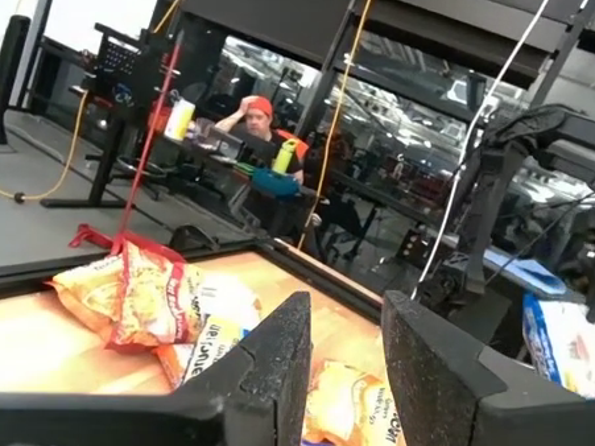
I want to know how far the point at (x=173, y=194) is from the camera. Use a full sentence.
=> The range from the camera to the point at (x=173, y=194) is 386 centimetres.
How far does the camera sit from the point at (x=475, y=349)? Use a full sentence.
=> The depth of the point at (x=475, y=349) is 7 centimetres.
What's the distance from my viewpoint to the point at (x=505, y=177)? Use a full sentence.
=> The point at (x=505, y=177) sits 72 centimetres from the camera.
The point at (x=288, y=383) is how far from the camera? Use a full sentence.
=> The range from the camera to the point at (x=288, y=383) is 7 centimetres.
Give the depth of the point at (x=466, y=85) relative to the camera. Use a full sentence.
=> The image puts the point at (x=466, y=85) at a depth of 331 centimetres.
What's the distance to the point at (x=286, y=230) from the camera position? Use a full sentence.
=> In camera coordinates, the point at (x=286, y=230) has a depth of 264 centimetres.
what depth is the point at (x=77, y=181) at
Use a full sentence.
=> The camera is separated from the point at (x=77, y=181) by 324 centimetres.
